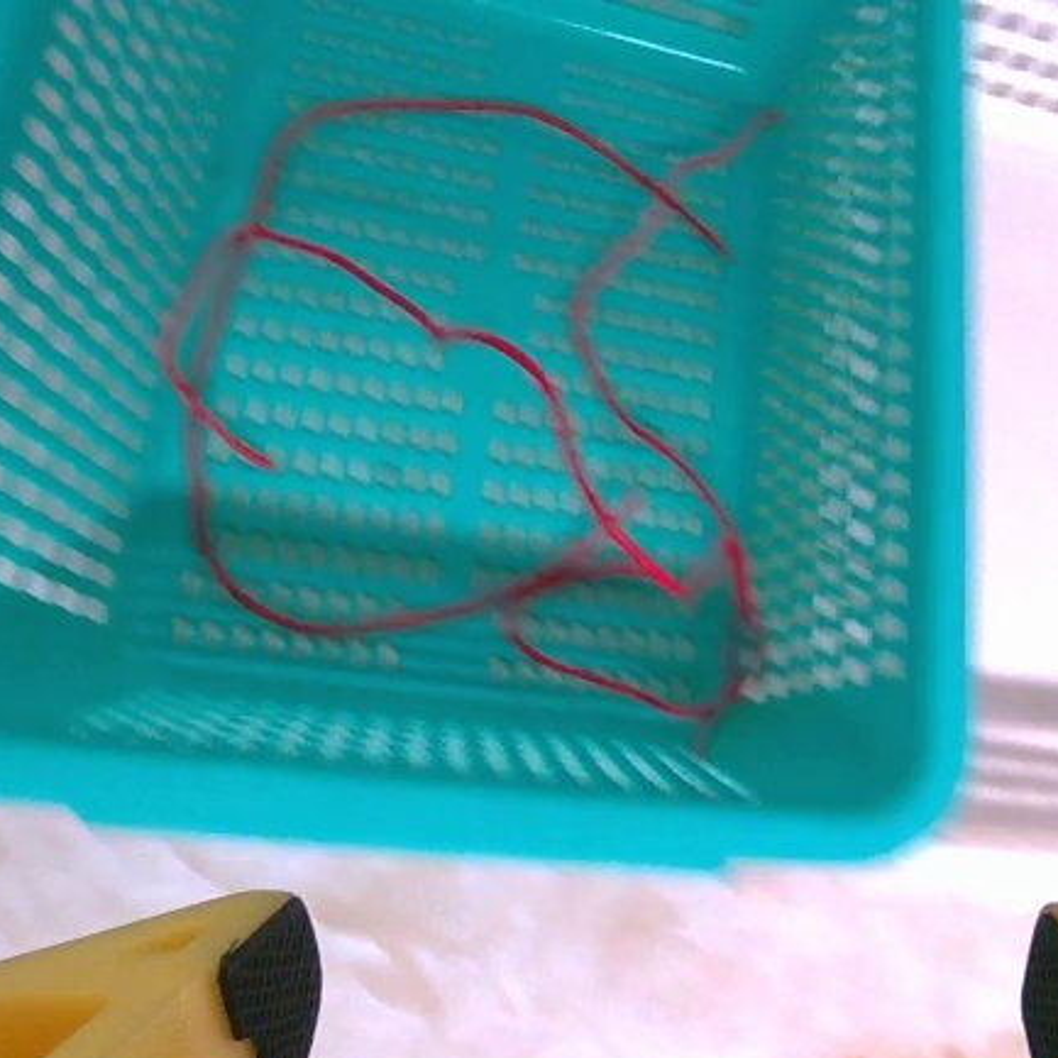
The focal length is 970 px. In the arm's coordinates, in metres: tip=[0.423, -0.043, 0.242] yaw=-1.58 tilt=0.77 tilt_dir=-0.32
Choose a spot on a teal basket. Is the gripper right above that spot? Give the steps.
Teal basket: pixel (79, 670)
Spot straight below the gripper: (463, 883)
Offset right in the image ~ -0.110 m
Offset up in the image ~ 0.056 m
Image right, in the arm's axes = (cos(yaw), sin(yaw)) = (cos(-1.58), sin(-1.58)) = (-0.009, -1.000)
Image up, in the arm's axes = (-sin(yaw), cos(yaw)) = (1.000, -0.009)
Move = offset right * image right + offset up * image up = -0.110 * (-0.009, -1.000) + 0.056 * (1.000, -0.009) = (0.057, 0.109) m
Goal = tip + move = (0.423, -0.043) + (0.057, 0.109) = (0.480, 0.066) m
Length of the move = sqrt(0.057**2 + 0.109**2) = 0.123 m
Lined up (within 0.02 m)? 0.123 >= 0.02, so no
